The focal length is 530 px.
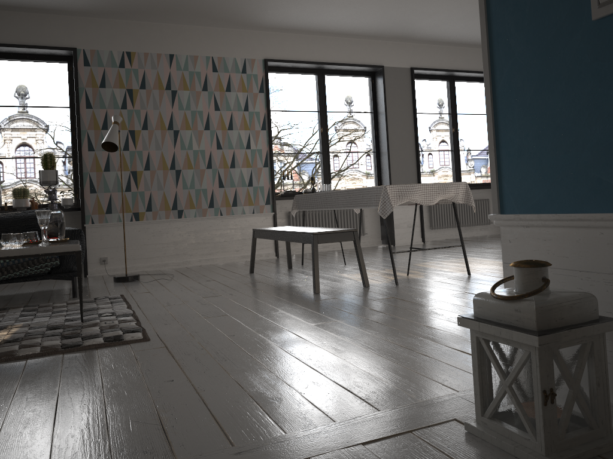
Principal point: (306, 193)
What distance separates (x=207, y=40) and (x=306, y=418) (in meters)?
5.84

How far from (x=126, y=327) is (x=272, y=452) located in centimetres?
184

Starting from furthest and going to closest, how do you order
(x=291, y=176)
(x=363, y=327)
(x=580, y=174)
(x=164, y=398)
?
(x=291, y=176) → (x=363, y=327) → (x=164, y=398) → (x=580, y=174)

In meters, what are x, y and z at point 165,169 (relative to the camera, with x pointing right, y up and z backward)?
(-1.71, 0.29, -6.43)

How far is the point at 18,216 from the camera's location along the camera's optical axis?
15.9ft

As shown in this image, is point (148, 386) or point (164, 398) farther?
point (148, 386)

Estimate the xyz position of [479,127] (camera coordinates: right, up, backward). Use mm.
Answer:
(15654, 5950, -47842)

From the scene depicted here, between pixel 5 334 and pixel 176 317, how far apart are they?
960 millimetres

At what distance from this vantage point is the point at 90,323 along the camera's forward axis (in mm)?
3213

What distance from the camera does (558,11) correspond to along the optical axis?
1568 mm

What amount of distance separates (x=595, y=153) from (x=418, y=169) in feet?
21.1

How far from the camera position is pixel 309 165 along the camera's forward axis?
41036 mm

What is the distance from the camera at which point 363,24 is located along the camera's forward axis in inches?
274

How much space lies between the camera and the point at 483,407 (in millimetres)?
1473

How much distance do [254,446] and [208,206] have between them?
527cm

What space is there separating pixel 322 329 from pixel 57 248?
1.71 metres

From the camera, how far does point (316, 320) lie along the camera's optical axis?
304cm

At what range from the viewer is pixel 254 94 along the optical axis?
22.7 feet

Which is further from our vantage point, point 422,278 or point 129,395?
point 422,278

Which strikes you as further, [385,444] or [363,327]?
[363,327]

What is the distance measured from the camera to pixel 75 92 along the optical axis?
19.8 ft

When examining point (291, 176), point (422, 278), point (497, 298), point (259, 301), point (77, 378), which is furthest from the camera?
point (291, 176)

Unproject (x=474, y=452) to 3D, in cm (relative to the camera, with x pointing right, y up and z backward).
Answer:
(43, -67, -137)
